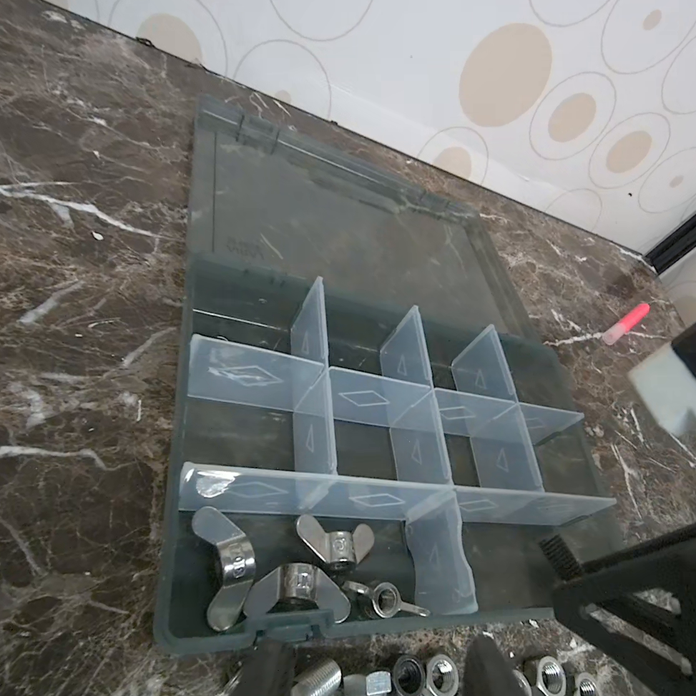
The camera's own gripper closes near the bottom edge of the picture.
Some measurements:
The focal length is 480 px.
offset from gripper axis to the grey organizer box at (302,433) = left by 1.6 inches / down by 2.4 inches
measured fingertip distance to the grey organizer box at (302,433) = 7.9 inches
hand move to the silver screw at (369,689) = left by 0.1 inches / down by 5.4 inches / forward by 3.5 inches
